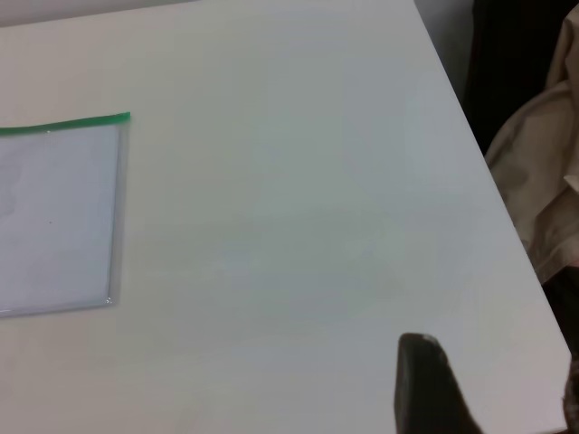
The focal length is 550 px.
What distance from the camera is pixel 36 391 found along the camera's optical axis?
468 millimetres

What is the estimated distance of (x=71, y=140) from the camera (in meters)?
0.62

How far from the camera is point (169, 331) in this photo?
0.49 meters

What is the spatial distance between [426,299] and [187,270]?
222 millimetres

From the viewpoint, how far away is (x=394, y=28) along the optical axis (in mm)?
700

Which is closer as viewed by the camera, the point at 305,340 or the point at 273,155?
the point at 305,340

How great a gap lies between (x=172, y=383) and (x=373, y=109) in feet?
1.20

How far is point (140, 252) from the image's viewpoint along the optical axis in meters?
0.54

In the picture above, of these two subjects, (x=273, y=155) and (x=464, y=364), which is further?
(x=273, y=155)

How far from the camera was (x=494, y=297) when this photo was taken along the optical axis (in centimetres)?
49.2

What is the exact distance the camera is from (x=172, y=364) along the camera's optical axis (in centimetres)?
47.4

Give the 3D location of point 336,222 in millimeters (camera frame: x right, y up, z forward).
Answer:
(51, -1, 543)

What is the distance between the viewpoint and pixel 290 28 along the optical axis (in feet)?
2.33

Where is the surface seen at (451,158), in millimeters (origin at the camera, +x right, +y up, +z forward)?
(176, 66, 581)

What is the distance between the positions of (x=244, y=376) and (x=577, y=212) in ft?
1.69

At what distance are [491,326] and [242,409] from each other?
223 mm

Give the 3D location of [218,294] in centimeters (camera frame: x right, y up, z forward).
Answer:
(-6.1, -6.7, 50.7)

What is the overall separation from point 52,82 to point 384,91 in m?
0.40

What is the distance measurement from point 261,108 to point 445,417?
0.57 m

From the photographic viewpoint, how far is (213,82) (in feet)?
2.17
